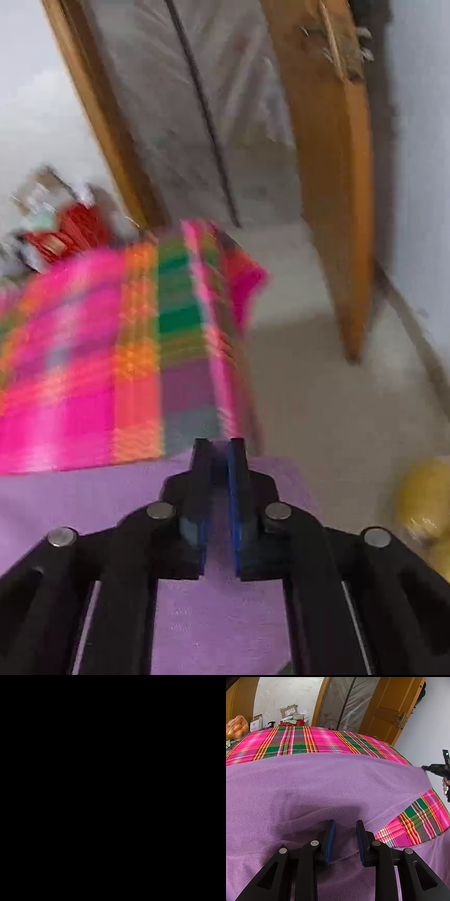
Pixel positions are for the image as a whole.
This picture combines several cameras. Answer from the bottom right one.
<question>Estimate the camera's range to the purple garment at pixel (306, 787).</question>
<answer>157mm</answer>
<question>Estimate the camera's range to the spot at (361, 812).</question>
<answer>150mm</answer>
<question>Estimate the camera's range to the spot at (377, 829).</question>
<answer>137mm</answer>
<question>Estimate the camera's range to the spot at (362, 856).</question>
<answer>67mm</answer>
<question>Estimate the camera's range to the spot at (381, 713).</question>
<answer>1036mm</answer>
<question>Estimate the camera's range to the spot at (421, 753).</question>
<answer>792mm</answer>
